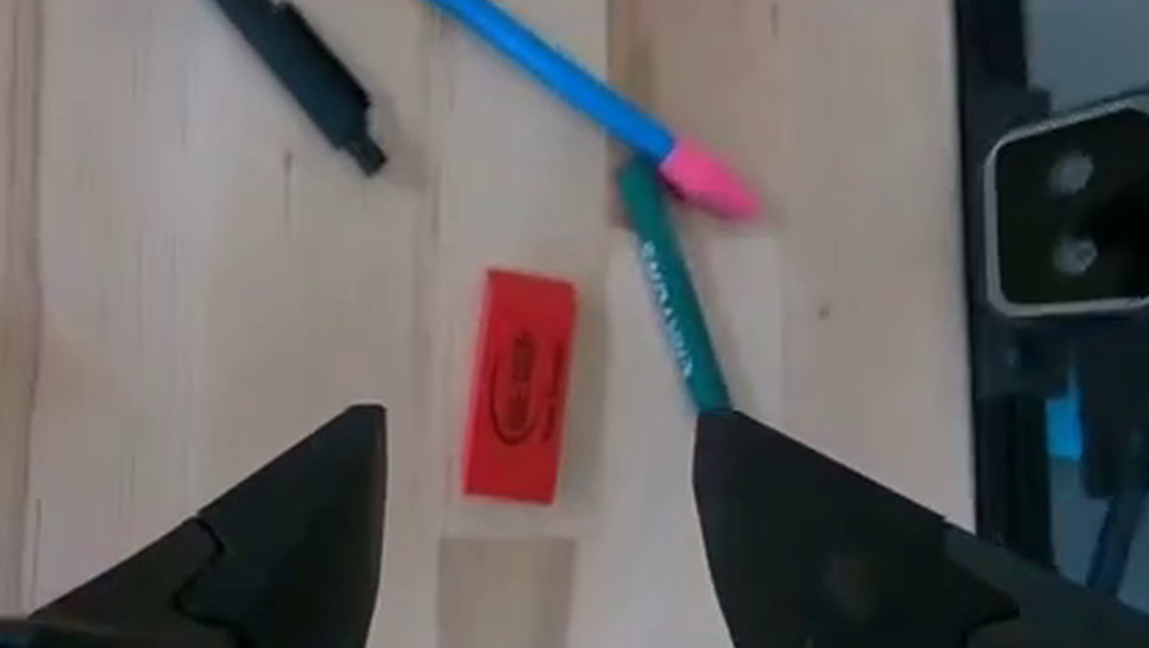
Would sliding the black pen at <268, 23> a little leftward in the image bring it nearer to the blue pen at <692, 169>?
No

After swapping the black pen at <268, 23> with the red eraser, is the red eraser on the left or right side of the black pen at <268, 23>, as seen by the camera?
Left

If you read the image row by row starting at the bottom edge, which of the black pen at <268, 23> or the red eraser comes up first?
The red eraser

